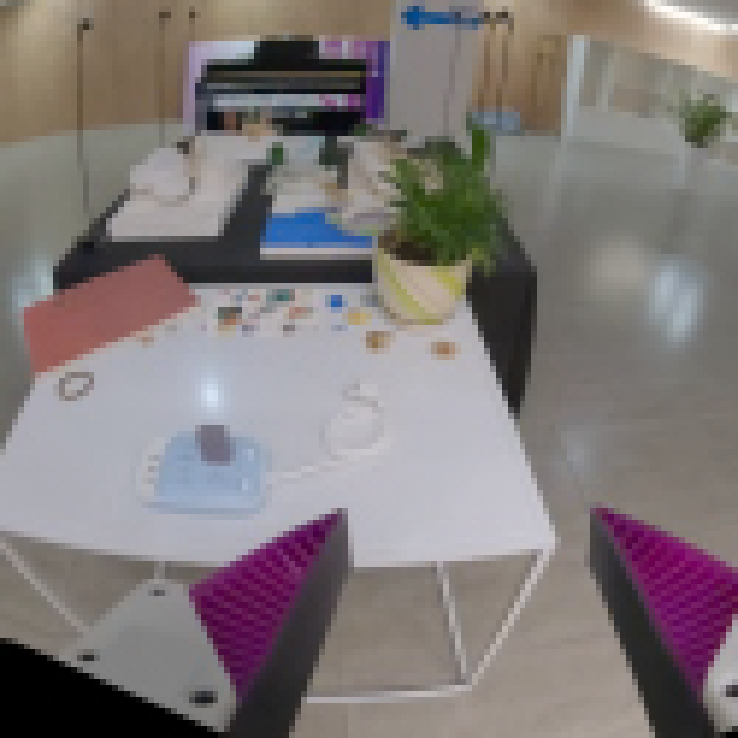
Q1. What depth does the camera see the white tabletop at (374,540) at? Answer in a sentence. If something is missing from the image, reply "unknown".
A1. Seen from the camera, the white tabletop at (374,540) lies at a depth of 61 cm.

Q2. From this vantage point, how far off is pixel (298,215)? Answer in a sentence.
A2. By my estimate, pixel (298,215) is 132 cm from the camera.

Q3. How far away from the viewer does pixel (451,2) sit? Answer in a sentence.
A3. Pixel (451,2) has a depth from the camera of 306 cm.

Q4. what is distance between pixel (552,622) and the potted plant at (433,227)
Answer in a sentence. If something is missing from the image, reply "unknown".
A4. Taking depth into account, pixel (552,622) and the potted plant at (433,227) are 115 cm apart.

